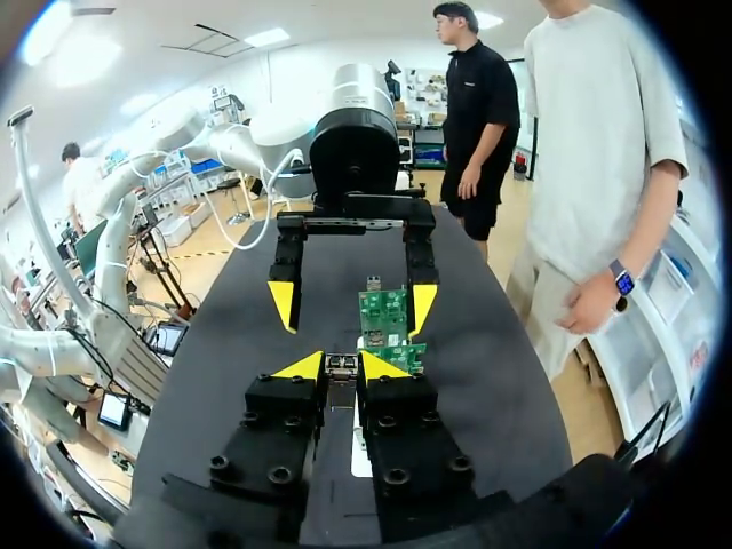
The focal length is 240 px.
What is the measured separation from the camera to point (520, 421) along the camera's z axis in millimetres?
224

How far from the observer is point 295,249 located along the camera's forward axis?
7.63 inches

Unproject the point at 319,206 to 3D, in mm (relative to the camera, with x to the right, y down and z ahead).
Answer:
(-29, -55, 211)

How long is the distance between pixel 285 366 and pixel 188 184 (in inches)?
159.12

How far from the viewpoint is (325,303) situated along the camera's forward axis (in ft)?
1.540

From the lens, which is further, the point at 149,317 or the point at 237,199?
the point at 237,199

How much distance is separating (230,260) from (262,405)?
654 mm

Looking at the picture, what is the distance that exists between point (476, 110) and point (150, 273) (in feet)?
10.404

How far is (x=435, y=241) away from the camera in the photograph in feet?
1.952

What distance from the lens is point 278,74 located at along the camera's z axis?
111.91 inches

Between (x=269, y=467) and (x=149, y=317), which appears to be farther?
(x=149, y=317)

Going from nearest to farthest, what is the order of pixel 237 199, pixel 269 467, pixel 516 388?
pixel 269 467
pixel 516 388
pixel 237 199

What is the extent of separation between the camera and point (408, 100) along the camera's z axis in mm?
3308

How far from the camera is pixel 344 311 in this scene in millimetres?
447

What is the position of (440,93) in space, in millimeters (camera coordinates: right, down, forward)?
(1531, -3041, 3178)

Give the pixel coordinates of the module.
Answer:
[341, 388]

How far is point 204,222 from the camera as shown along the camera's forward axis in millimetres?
2848

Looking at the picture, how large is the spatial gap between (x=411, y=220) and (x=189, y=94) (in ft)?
17.177
